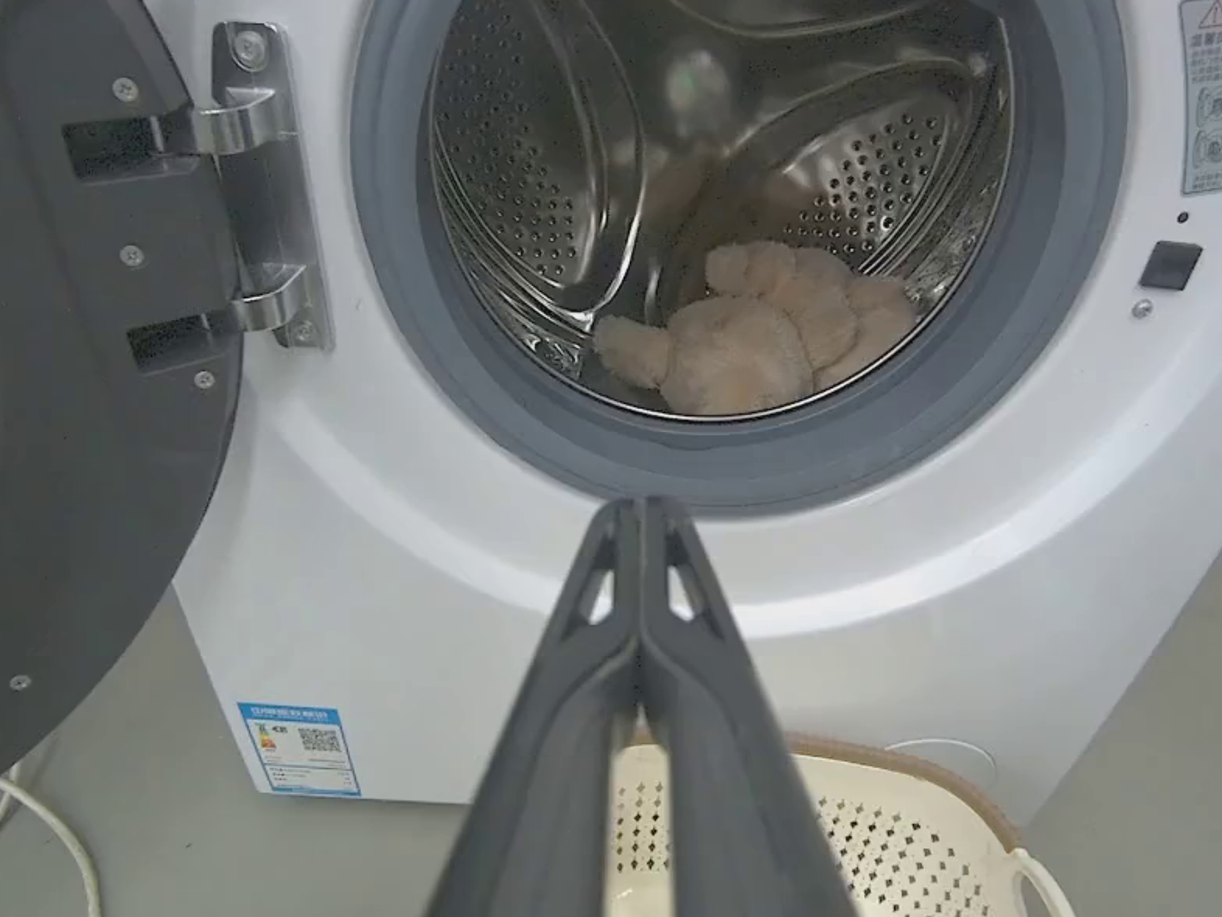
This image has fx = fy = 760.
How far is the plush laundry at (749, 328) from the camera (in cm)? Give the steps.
True size ≈ 22.0 cm
Endpoints: (636, 386), (857, 275)
Apparent size = sqrt((857 - 636)^2 + (386 - 275)^2) = 247 px
Depth = focal length * true size / apparent size = 760 * 22.0 / 247 = 67.7 cm
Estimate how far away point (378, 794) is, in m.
0.58
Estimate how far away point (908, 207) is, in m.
0.71
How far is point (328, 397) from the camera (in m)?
0.40
